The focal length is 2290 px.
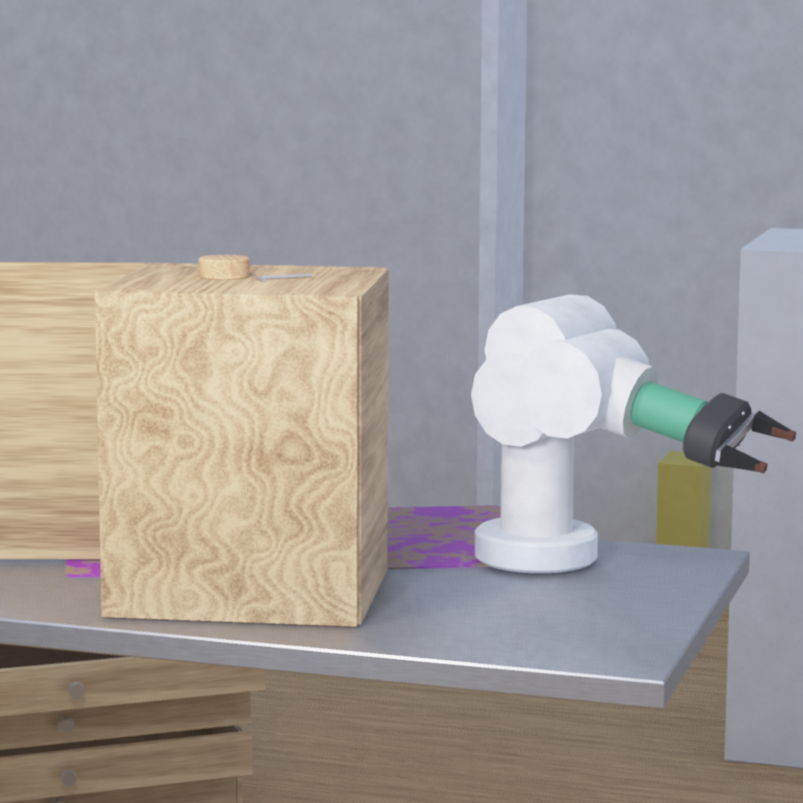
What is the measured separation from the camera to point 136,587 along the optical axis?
7.831 ft

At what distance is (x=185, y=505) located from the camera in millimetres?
2364

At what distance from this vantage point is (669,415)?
248.2 cm

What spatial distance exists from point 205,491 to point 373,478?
0.195 meters

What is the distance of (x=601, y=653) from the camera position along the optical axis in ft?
7.493

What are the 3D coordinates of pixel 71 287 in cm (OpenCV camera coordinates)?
(-37.1, -12.7, 256.6)

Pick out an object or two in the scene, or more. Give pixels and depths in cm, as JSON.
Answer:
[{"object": "hex key", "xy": [282, 277], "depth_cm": 243.8}]

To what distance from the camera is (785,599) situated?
4288mm

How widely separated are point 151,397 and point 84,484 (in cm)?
29.6

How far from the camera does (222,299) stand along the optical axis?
2320 millimetres

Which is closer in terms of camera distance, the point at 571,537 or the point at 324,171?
the point at 571,537

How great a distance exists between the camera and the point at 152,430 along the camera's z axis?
235.4cm

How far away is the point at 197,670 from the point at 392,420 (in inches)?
91.85

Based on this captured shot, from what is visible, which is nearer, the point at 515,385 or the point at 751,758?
the point at 515,385

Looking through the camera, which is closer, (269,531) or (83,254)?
(269,531)

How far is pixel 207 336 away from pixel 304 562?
25.4 centimetres

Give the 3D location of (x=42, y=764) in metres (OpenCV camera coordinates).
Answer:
(-0.608, 0.614, 3.870)

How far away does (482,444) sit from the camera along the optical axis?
215.49 inches
